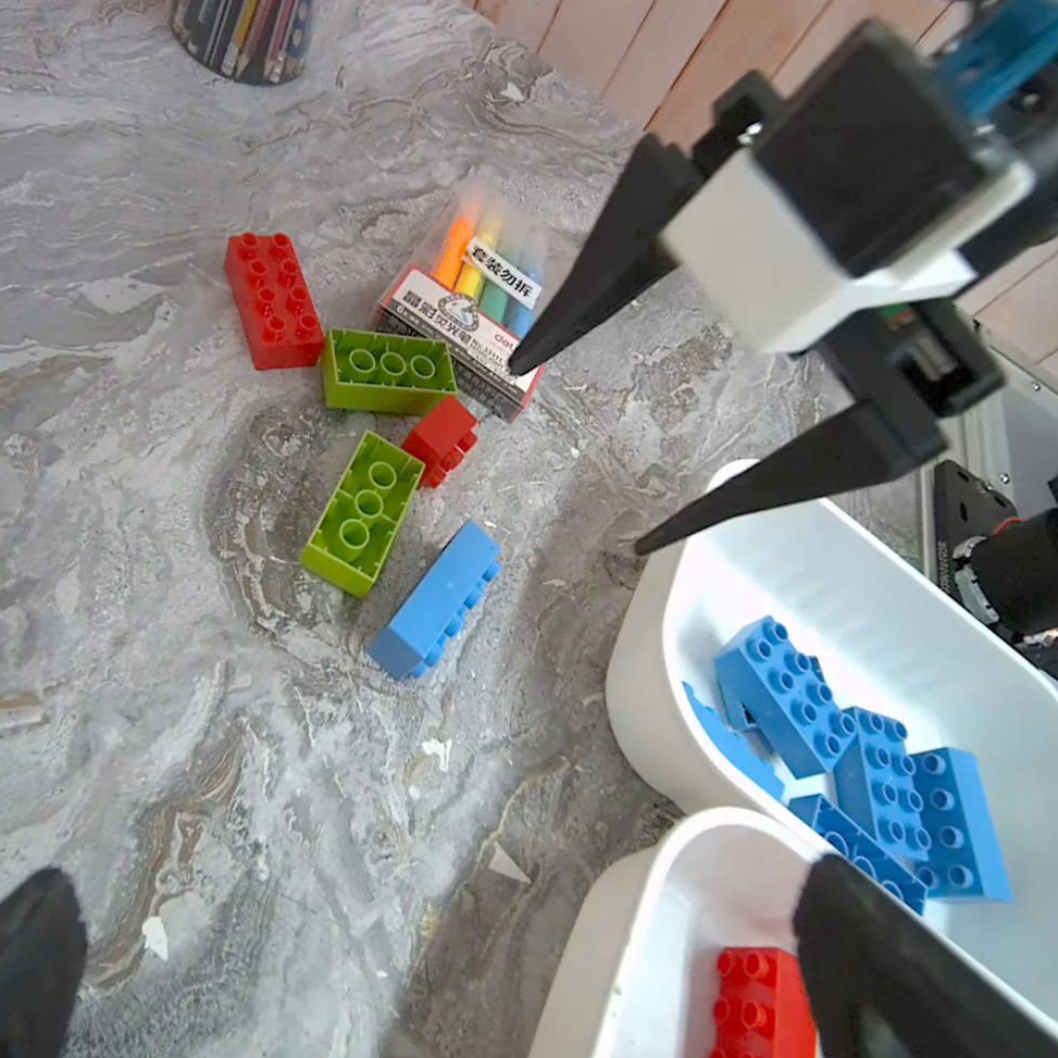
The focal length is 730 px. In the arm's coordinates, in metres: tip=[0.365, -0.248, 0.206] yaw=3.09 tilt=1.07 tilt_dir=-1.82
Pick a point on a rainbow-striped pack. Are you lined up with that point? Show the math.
Rainbow-striped pack: pixel (476, 296)
Where the gripper would land if it went straight down: (240, 960)
Gap right in the picture ≈ 0.090 m
Gap up in the picture ≈ 0.303 m
Picture right, in the arm's axes = (cos(yaw), sin(yaw)) = (cos(3.09), sin(3.09)) = (-0.999, 0.052)
Picture up, in the arm's axes = (-sin(yaw), cos(yaw)) = (-0.052, -0.999)
Move = gap right · picture right + gap up · picture up = 0.090 · (-0.999, 0.052) + 0.303 · (-0.052, -0.999) = (-0.106, -0.298) m
Target = tip + move = (0.365, -0.248) + (-0.106, -0.298) = (0.259, -0.546) m
Length of the move = √((-0.106)² + (-0.298)²) = 0.316 m
Lined up (within 0.02 m)? 0.316 ≥ 0.02, so no
